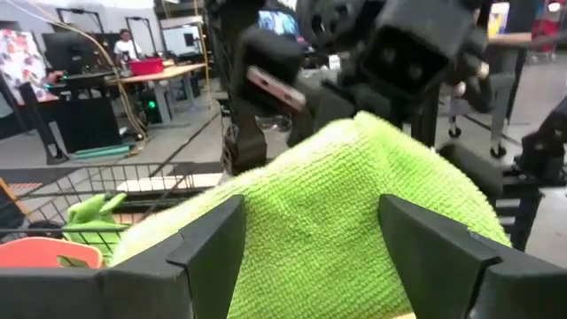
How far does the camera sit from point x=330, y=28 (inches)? 10 inches
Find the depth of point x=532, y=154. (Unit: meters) 0.59 meters
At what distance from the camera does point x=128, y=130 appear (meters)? 4.16 meters
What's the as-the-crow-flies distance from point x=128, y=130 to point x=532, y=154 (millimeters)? 4569 millimeters
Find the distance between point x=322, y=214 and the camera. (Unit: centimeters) 10 centimeters
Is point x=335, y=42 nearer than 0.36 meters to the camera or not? Yep
